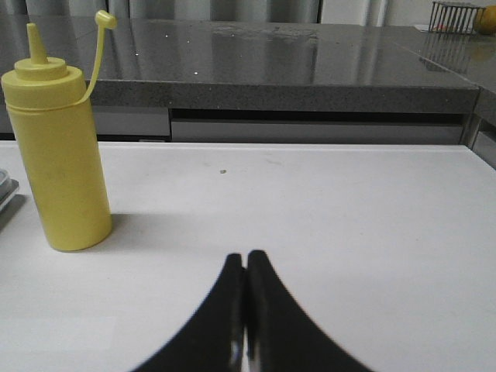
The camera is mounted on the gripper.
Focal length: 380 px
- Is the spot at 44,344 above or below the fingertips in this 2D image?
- Below.
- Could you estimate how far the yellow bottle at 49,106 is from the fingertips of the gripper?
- 0.252 meters.
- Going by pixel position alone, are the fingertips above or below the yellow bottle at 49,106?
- Below.
